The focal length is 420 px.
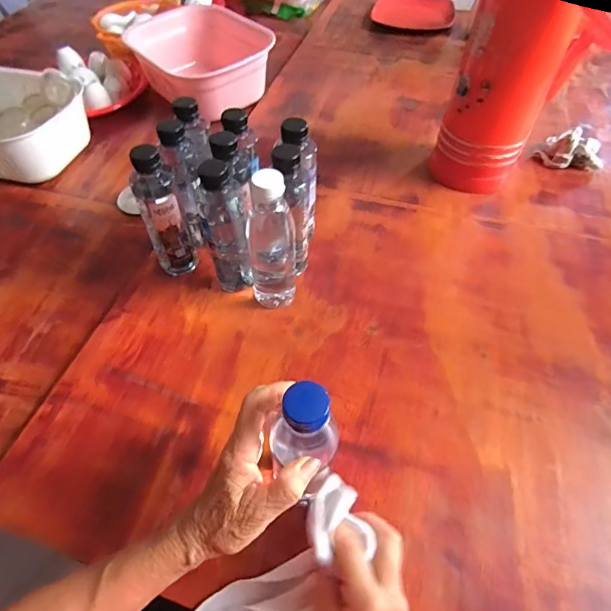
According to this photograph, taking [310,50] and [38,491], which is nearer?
[38,491]

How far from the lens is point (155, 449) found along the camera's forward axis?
16.99 inches

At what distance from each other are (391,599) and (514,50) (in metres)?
0.626

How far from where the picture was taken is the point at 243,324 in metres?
0.532

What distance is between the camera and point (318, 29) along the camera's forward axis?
1100 mm

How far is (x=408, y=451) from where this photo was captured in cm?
43.6

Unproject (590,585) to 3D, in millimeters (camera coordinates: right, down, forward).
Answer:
(247, 244, 368)

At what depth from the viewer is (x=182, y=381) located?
478 millimetres

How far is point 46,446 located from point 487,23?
29.05 inches

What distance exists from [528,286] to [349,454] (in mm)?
344

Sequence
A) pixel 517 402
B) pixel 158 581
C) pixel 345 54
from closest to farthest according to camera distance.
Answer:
pixel 158 581 → pixel 517 402 → pixel 345 54

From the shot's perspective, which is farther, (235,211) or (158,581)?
(235,211)

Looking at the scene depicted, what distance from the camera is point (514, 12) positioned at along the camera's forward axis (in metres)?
0.541

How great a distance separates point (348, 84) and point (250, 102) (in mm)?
218

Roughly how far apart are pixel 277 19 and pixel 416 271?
3.109 feet

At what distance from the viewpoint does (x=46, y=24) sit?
120.7 centimetres

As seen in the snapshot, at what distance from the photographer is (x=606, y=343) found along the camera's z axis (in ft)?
1.719

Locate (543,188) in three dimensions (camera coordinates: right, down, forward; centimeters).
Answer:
(38.3, -18.7, 70.1)

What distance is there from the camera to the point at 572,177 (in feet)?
2.364

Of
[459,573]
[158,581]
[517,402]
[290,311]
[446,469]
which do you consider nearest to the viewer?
[158,581]

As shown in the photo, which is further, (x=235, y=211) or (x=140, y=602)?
(x=235, y=211)

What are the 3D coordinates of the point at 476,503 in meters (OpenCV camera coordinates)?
(0.165, 0.192, 0.405)

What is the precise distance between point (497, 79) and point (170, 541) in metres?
0.647
